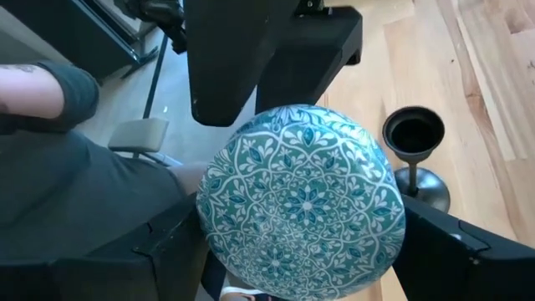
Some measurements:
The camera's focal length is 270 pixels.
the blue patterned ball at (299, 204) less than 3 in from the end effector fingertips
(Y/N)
Y
